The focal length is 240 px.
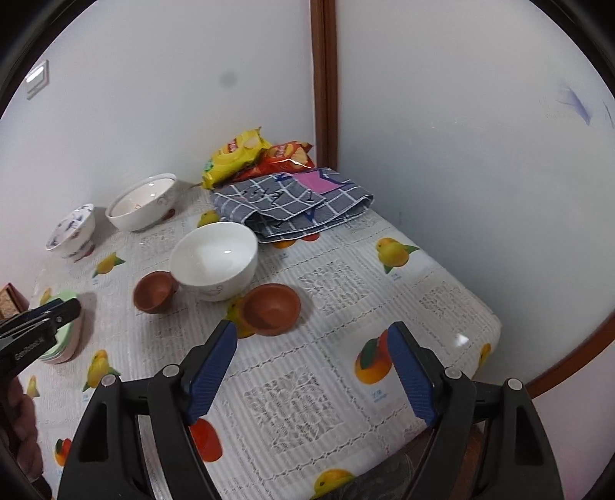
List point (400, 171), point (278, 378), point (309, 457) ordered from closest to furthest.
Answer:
point (309, 457)
point (278, 378)
point (400, 171)

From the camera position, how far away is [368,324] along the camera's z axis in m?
0.277

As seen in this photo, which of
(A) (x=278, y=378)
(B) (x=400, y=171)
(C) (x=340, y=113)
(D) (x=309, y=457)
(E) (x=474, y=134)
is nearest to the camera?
(D) (x=309, y=457)

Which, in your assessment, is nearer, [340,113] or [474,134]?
[474,134]

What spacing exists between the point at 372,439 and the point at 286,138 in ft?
2.413

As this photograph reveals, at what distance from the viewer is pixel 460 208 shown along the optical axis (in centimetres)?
39.7

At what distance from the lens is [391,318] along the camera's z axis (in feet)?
0.928

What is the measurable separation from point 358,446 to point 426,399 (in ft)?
0.569

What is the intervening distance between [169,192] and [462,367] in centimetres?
59.5

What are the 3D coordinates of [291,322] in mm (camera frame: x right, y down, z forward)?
(-22, 65, 251)

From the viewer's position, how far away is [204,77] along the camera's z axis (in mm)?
420

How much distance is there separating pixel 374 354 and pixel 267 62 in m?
0.710

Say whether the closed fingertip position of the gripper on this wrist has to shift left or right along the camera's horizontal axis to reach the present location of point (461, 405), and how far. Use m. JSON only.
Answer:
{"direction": "right", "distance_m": 0.045}

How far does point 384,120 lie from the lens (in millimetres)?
472

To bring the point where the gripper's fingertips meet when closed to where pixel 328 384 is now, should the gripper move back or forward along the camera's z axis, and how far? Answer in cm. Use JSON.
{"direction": "forward", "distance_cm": 9.7}

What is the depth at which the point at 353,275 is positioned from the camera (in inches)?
13.22

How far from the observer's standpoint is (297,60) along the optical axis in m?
0.496

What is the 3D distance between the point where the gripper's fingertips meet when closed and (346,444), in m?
0.152

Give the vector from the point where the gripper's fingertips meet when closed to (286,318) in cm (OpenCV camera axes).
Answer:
(-3.2, 3.0, 14.6)

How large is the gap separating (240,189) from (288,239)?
16.5cm

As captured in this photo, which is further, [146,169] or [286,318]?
[146,169]

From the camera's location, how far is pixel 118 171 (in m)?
0.439

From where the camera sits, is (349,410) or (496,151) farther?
(496,151)

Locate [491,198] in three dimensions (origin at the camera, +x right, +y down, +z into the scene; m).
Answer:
(0.319, -0.113, 0.322)

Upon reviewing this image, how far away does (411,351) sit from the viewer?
0.275ft

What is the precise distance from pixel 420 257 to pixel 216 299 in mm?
310

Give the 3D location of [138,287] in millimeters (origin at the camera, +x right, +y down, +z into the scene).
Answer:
(-259, 37, 283)
